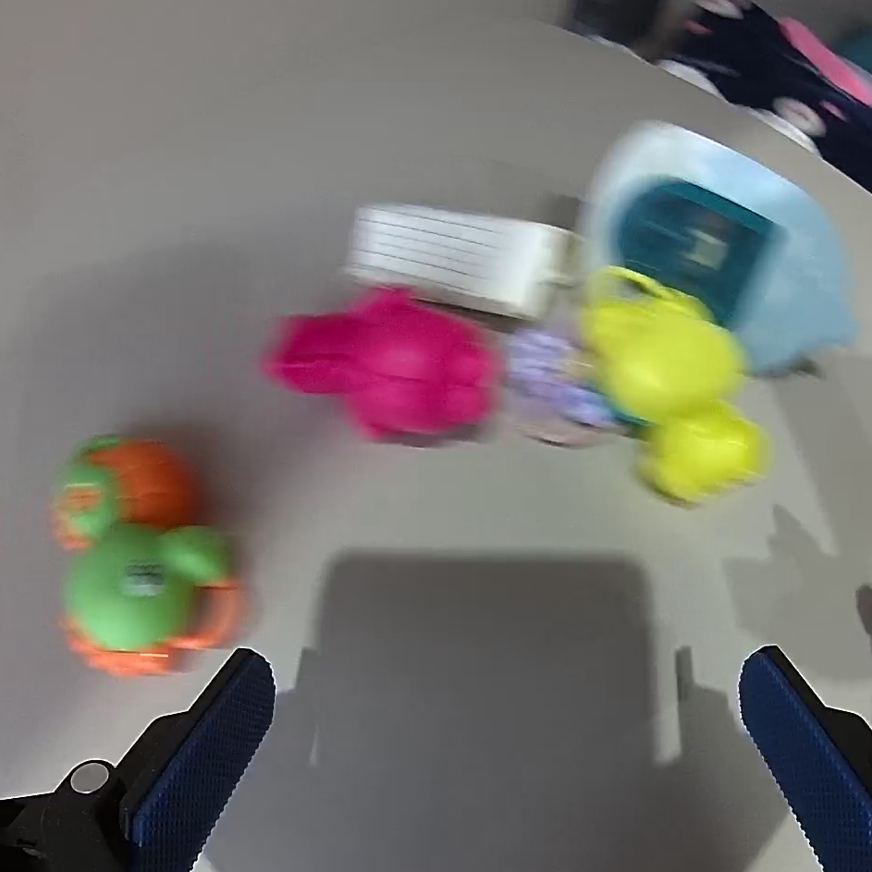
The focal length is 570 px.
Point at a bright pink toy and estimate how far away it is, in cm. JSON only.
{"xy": [411, 368], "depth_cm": 15.1}
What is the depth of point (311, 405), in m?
0.175
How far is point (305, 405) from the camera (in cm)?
17.4
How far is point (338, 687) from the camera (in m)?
0.143
